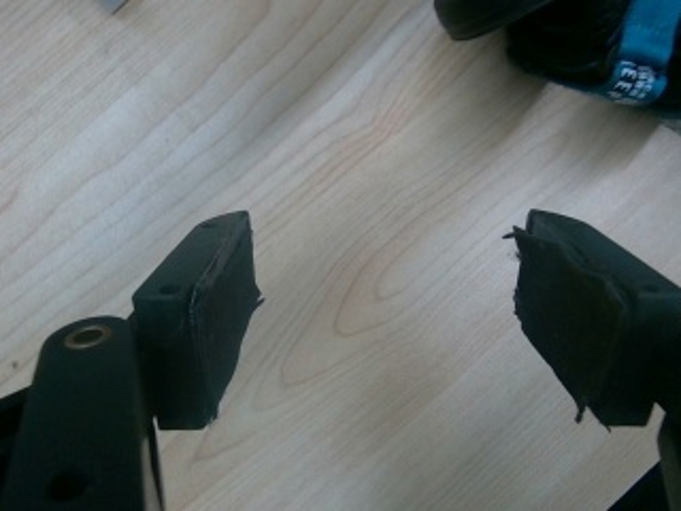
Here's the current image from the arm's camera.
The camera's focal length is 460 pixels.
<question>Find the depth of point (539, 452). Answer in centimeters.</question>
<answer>18.5 cm</answer>
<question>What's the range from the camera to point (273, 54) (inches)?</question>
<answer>7.4 in</answer>
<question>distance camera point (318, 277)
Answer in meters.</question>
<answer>0.186 m</answer>
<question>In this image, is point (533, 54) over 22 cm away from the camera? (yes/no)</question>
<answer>no</answer>
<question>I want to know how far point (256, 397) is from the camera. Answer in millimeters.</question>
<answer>186 mm</answer>
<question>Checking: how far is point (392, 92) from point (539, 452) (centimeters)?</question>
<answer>15.9 cm</answer>
